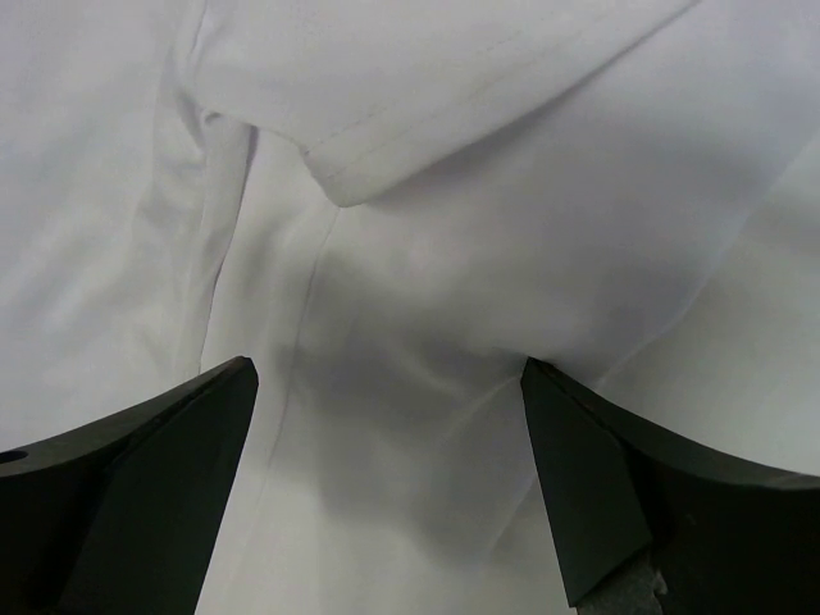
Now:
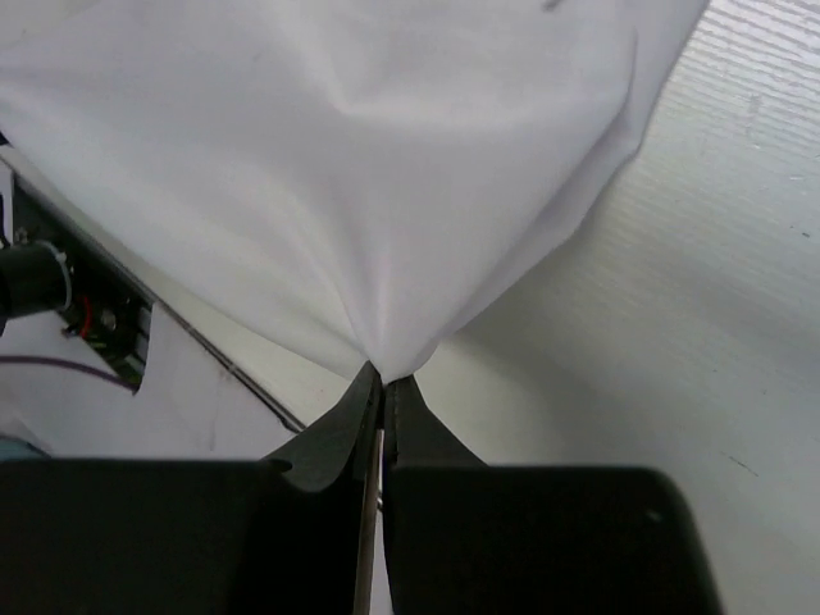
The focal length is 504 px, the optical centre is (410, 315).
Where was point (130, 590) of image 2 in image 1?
on the gripper
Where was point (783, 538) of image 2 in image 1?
out of view
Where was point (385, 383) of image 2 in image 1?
on the gripper
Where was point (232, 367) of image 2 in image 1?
out of view
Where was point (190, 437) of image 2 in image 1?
out of view
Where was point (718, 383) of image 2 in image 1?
out of view
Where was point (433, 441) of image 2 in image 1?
on the gripper
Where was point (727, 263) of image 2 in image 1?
out of view
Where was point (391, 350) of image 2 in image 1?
moved
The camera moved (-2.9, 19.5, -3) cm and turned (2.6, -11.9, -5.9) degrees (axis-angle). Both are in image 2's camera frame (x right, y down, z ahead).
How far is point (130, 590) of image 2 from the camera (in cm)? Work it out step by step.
Match in image 1: it moves with the camera, so can't triangulate
Depth by eye ~ 2.9 cm
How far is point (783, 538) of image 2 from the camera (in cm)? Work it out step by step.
Match in image 1: out of view, so can't triangulate
Depth by eye ~ 20.9 cm
